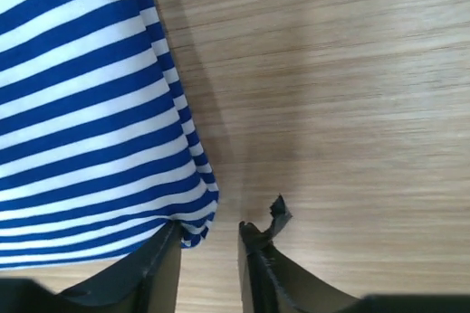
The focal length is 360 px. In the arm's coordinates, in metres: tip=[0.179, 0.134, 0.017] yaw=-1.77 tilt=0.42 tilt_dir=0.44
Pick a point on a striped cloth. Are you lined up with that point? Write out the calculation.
Striped cloth: pixel (63, 152)
Where the gripper would land: (209, 229)
Offset right in the picture ≈ -0.057 m
Offset up in the picture ≈ 0.032 m
Picture right, in the arm's axes = (cos(yaw), sin(yaw)) = (cos(-1.77), sin(-1.77)) = (-0.198, -0.980)
Picture up, in the arm's axes = (-sin(yaw), cos(yaw)) = (0.980, -0.198)
Move = offset right * picture right + offset up * picture up = -0.057 * (-0.198, -0.980) + 0.032 * (0.980, -0.198) = (0.043, 0.050) m
Goal = tip + move = (0.179, 0.134) + (0.043, 0.050) = (0.222, 0.184) m
Length of the move = sqrt(0.043^2 + 0.050^2) = 0.066 m
Lined up (within 0.02 m)? 0.066 >= 0.02, so no
